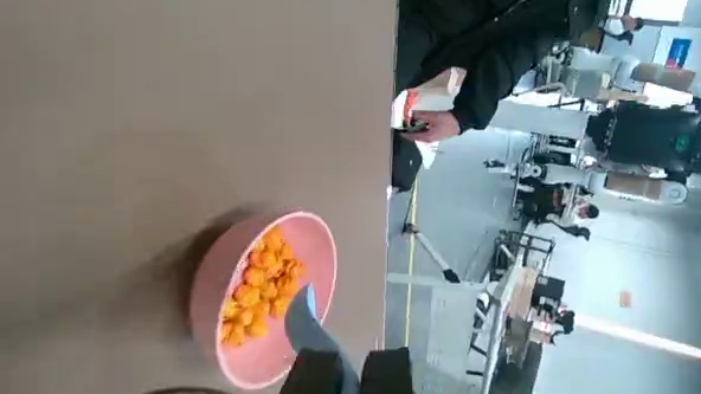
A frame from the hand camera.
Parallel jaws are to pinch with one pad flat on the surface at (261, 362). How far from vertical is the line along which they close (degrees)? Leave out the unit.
73
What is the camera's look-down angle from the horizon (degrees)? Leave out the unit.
28
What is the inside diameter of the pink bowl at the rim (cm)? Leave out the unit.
12.7
